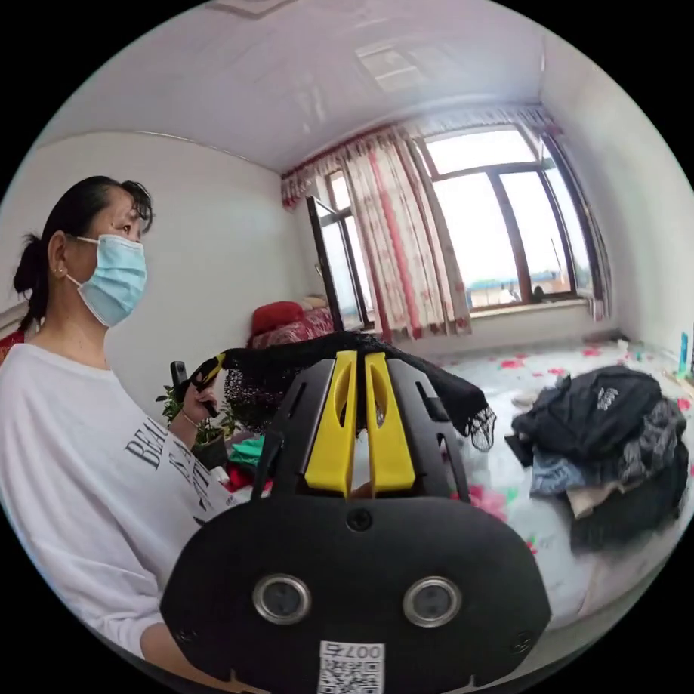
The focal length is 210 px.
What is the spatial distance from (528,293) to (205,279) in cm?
306.2

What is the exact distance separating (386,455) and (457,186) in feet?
8.75

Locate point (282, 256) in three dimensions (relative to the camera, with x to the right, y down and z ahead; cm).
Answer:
(-76.3, -107.7, 233.4)

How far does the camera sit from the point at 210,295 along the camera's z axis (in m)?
1.56

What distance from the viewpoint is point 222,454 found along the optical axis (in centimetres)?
101.2

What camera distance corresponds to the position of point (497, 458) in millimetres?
629

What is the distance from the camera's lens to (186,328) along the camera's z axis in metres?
1.37

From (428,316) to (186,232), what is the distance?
2396 mm

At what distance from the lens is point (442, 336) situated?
2051 mm

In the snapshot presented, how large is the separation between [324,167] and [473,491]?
3.27 meters

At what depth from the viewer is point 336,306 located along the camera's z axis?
207.7cm

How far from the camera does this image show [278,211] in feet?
7.57

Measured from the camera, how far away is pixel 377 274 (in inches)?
86.87

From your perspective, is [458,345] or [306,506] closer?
[306,506]

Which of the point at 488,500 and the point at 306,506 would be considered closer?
the point at 306,506

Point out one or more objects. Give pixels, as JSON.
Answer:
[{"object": "white floral bedcover", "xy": [562, 538]}]

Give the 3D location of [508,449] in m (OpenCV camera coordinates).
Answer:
(0.658, 0.410, 0.646)

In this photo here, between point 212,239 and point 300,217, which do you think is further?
point 300,217
